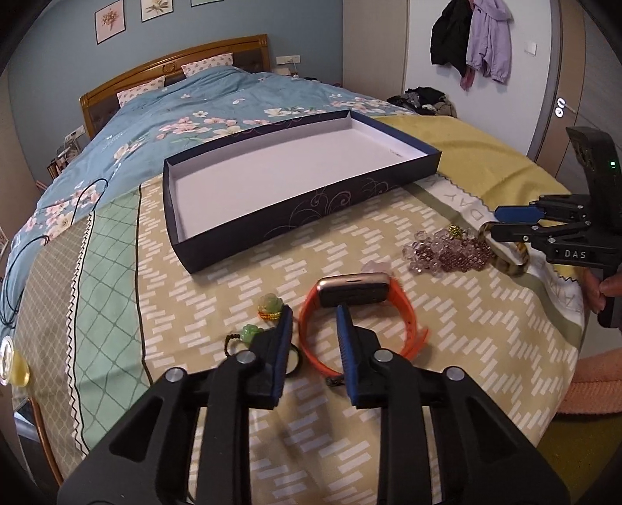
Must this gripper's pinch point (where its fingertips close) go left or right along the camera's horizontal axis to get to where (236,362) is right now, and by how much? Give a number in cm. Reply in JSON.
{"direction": "left", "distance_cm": 2.6}

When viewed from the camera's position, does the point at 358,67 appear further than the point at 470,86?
Yes

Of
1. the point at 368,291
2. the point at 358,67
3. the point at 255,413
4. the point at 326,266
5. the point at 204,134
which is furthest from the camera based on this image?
the point at 358,67

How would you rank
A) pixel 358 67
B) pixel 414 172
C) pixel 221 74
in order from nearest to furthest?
pixel 414 172, pixel 221 74, pixel 358 67

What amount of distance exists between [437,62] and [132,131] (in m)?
1.87

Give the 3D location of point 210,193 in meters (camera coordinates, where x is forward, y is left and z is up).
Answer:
(0.238, 0.111, 0.061)

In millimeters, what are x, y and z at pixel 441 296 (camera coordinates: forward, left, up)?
(150, -90, -33)

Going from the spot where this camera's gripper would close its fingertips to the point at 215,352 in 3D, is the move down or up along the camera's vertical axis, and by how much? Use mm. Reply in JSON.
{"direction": "down", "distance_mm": 27}

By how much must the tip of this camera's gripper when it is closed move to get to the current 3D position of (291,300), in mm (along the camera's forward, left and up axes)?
(22, 14, 2)

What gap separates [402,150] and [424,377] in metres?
0.30

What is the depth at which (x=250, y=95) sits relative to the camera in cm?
100.4

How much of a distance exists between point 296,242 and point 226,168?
0.16m

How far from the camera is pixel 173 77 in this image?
1327 millimetres

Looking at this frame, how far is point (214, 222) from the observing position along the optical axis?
20.5cm

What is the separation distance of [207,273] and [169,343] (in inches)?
2.39

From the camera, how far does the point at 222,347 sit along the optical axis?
129 millimetres

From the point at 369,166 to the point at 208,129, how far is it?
1.621 feet

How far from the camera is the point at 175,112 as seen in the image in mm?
730

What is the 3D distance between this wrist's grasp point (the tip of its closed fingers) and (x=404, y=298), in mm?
57

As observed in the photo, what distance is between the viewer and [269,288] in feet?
0.52

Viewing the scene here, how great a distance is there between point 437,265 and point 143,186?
0.36m

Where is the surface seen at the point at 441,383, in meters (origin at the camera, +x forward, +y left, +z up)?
(0.062, -0.042, -0.044)

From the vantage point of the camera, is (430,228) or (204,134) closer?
(430,228)

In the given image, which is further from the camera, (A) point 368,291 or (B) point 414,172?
(B) point 414,172

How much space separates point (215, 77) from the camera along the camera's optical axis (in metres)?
1.32

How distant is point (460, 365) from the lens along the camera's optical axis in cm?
11.5

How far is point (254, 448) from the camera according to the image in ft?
0.29
